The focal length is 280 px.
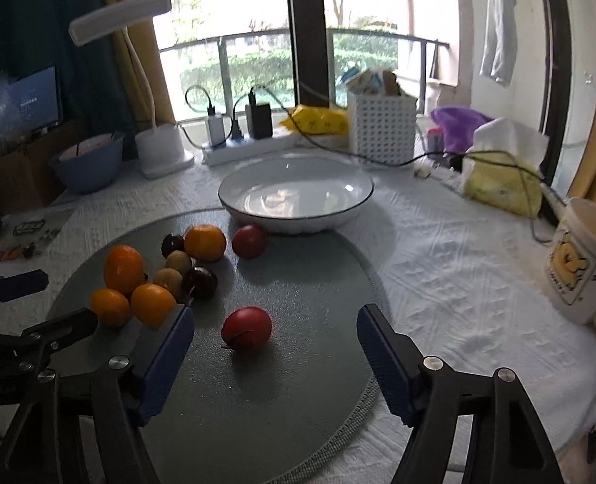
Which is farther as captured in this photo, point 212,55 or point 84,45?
point 212,55

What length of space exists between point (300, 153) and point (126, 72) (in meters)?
0.391

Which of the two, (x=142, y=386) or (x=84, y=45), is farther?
(x=84, y=45)

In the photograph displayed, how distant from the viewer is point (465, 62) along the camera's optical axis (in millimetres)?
1483

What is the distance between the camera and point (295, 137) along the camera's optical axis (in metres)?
0.503

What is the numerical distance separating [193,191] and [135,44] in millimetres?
323

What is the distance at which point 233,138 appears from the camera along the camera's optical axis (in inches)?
19.44

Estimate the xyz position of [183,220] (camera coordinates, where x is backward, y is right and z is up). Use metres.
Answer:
(-0.316, -0.140, 0.026)

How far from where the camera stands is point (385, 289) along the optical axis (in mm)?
217

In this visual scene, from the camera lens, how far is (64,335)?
107mm

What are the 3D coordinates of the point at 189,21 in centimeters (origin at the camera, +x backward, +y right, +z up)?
(-137.0, -73.0, 155.8)

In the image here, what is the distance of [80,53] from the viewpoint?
355 mm

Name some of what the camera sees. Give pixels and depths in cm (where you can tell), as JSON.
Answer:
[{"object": "lone red fruit", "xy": [246, 328], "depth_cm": 16.2}, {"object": "round grey mat", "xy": [278, 389], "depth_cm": 15.3}, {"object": "tissue pack", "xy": [503, 178], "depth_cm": 28.7}, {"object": "empty white bowl", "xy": [295, 192], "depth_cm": 34.3}, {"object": "mug", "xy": [583, 259]}]

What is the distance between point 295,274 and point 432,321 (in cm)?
12.0

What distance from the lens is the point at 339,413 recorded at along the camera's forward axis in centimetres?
13.9

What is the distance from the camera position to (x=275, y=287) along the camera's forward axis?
22.4 cm

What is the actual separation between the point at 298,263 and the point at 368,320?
14.5cm

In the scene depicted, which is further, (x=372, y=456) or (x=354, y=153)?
(x=354, y=153)
